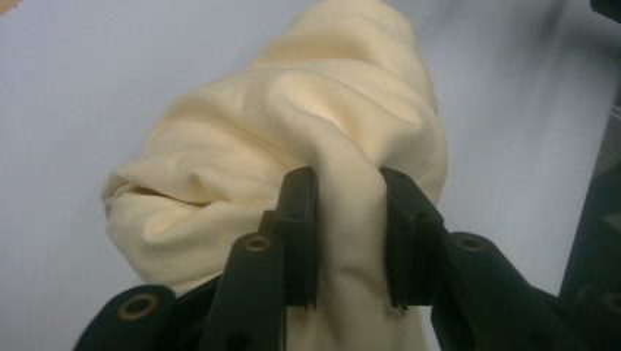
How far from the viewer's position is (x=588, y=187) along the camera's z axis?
0.836ft

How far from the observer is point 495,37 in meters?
0.307

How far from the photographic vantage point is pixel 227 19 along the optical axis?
293 millimetres

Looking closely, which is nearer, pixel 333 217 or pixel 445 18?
pixel 333 217

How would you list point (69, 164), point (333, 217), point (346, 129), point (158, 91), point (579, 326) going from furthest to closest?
point (158, 91) > point (69, 164) > point (346, 129) > point (333, 217) > point (579, 326)

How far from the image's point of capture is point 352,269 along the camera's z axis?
0.085 m

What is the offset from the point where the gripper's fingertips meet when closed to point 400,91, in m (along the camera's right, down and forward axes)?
(0.024, -0.039, 0.006)

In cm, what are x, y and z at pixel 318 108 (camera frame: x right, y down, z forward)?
(0.3, -2.3, 11.0)

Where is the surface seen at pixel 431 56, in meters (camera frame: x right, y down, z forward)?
(0.112, -0.111, 0.293)

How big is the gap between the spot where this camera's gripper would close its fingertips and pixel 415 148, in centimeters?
3.3

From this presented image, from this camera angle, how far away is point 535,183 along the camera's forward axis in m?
0.253

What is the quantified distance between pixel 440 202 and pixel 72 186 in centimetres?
27.2

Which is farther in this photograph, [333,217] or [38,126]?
[38,126]

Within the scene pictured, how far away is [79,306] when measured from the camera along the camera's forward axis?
0.201 metres

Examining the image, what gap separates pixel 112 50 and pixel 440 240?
310 mm

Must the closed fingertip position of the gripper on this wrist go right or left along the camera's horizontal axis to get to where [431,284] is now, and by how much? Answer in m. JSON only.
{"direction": "right", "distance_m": 0.019}

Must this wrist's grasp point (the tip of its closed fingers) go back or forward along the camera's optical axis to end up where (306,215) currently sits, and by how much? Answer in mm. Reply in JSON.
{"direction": "back", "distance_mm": 39}

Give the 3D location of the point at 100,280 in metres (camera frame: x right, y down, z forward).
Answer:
(-0.138, 0.069, 0.207)

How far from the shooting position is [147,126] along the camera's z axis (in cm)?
24.9

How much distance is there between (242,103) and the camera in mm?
114

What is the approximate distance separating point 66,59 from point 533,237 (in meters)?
0.402

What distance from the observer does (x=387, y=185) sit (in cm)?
9.1

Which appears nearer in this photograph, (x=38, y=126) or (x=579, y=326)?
(x=579, y=326)

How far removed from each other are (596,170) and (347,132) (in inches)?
10.87

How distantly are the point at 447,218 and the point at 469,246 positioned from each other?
183 millimetres

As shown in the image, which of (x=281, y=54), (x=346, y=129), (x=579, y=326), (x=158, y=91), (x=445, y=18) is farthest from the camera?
(x=445, y=18)

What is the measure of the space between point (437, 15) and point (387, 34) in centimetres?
22.1
